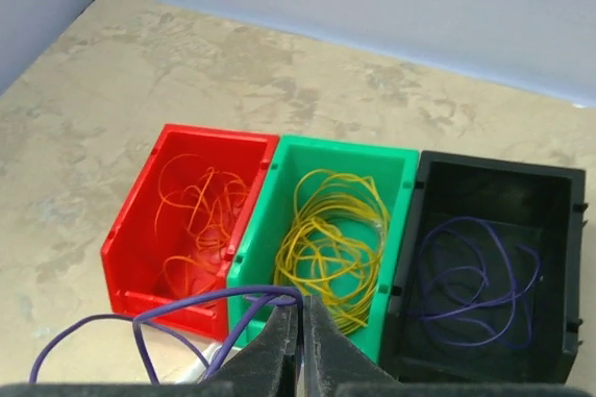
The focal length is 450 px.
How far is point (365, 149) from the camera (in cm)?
37.5
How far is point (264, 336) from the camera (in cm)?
10.5
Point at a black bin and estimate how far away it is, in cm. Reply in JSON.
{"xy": [479, 195], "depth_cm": 37.7}
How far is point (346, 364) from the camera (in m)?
0.088
